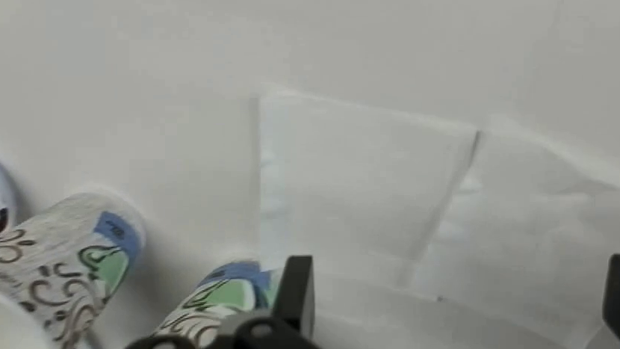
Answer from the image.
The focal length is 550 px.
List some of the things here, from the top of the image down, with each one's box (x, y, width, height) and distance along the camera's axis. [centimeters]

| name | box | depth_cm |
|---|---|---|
| white paper napkin | [260, 92, 217, 196] | 33.1 |
| patterned paper cup | [155, 261, 117, 87] | 33.9 |

